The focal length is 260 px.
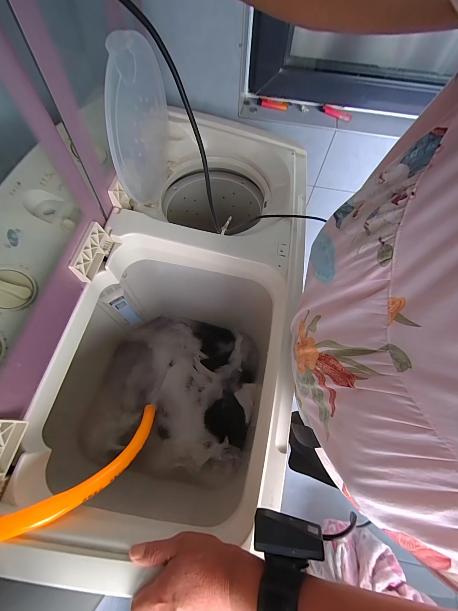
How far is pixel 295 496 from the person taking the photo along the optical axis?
1002mm

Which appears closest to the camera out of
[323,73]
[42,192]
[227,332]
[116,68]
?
[116,68]

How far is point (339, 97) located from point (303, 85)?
98 millimetres

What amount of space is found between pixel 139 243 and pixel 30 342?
23.6cm

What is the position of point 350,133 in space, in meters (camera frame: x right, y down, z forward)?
(0.308, -0.437, 0.664)

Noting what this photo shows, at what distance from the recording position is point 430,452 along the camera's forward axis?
147mm

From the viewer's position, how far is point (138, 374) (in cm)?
82.0

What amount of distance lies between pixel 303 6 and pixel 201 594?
1.627 feet

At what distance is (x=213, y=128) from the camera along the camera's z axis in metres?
0.637

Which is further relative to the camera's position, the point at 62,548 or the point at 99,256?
the point at 99,256

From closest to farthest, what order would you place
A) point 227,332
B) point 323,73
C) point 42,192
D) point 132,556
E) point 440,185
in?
point 440,185 < point 132,556 < point 42,192 < point 323,73 < point 227,332

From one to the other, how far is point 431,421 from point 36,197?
578 millimetres

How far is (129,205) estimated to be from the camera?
1.735 ft

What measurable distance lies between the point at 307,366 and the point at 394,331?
113 millimetres

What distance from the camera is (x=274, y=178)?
2.020 ft

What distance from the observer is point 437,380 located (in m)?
0.149

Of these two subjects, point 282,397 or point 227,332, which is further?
point 227,332

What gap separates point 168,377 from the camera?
0.819m

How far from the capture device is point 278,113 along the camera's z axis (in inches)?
27.37

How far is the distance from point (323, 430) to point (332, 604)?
0.139 meters

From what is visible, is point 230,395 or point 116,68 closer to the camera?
point 116,68

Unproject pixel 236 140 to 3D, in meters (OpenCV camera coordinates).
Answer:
(0.019, -0.404, 0.642)

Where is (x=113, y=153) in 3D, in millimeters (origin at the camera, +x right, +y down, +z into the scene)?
(-191, -251, 434)
